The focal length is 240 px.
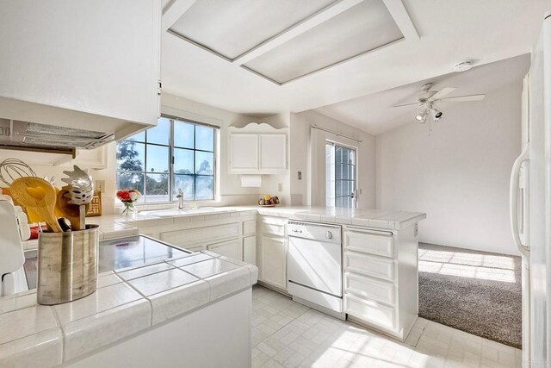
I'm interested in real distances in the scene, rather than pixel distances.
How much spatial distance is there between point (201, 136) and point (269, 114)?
1033 millimetres

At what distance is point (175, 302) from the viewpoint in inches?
23.5

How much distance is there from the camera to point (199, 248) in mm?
2395

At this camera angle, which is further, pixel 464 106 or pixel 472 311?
pixel 464 106

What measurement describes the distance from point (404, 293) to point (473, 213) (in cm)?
369

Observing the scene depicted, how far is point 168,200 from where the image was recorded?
2.85 m

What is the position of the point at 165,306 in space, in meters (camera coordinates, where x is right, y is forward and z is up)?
(-0.26, 0.58, -0.29)

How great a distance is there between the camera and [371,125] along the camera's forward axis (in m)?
4.93

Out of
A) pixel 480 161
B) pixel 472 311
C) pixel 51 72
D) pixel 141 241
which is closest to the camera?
pixel 51 72

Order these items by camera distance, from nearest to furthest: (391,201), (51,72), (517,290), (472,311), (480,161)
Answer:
(51,72) → (472,311) → (517,290) → (480,161) → (391,201)

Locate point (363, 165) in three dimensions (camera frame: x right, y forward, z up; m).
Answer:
(1.90, 5.25, 0.41)

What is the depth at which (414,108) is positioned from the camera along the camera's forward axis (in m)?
4.40

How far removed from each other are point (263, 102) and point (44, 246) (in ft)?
9.25

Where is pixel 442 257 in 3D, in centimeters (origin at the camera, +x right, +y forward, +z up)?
(283, 413, -124)

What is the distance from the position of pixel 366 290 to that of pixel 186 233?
1684mm

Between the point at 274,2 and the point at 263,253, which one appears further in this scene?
the point at 263,253

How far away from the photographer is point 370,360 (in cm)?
176

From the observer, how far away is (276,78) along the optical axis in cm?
246

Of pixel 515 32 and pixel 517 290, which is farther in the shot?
pixel 517 290

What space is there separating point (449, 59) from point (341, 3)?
1.24 m

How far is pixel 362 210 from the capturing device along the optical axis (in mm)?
2703

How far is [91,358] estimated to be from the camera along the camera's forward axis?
489 mm

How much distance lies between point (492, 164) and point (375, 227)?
394 cm
